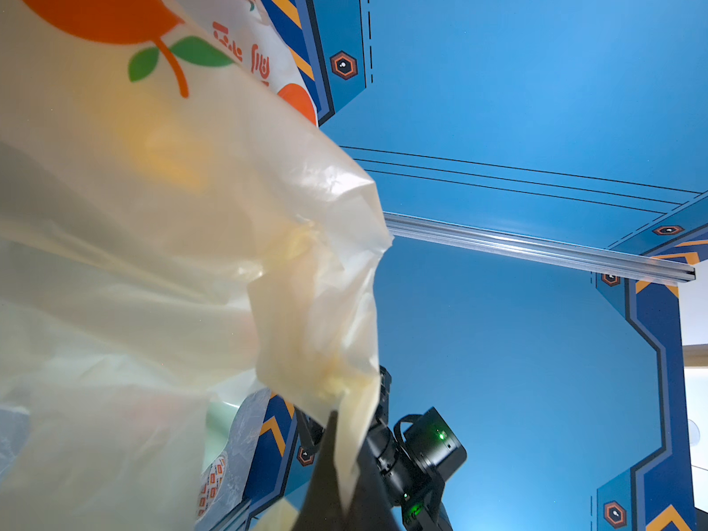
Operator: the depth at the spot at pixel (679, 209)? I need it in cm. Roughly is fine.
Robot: 59 cm.
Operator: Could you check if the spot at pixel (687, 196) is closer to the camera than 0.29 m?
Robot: No.
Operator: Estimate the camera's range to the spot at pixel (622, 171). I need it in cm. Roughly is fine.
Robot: 53 cm.
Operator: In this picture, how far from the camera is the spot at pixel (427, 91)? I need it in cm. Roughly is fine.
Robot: 47 cm.
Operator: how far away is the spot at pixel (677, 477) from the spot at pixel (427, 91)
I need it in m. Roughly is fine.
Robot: 0.91 m.
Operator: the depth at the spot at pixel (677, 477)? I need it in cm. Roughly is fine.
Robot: 66 cm.
